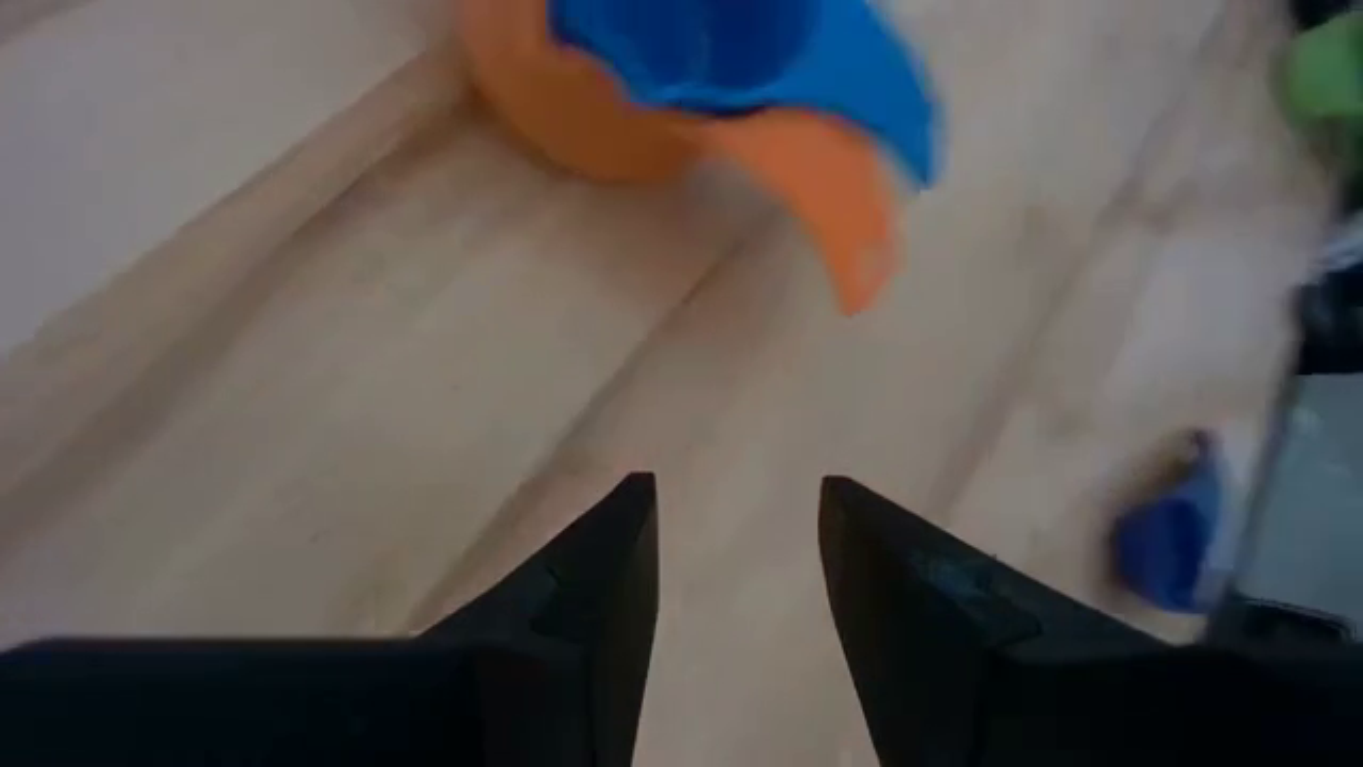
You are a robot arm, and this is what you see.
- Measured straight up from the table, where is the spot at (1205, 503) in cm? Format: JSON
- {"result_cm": 2.1}
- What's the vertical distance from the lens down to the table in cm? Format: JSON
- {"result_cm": 17.7}
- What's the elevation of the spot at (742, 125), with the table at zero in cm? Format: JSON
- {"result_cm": 5.4}
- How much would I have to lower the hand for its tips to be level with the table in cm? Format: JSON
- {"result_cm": 8.8}
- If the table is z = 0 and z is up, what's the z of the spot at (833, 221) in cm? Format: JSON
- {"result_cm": 4.9}
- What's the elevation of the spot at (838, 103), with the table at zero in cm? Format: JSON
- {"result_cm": 5.7}
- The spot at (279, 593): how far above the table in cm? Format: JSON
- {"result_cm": 0.0}
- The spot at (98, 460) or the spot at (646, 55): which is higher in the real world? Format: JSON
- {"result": "spot at (646, 55)"}
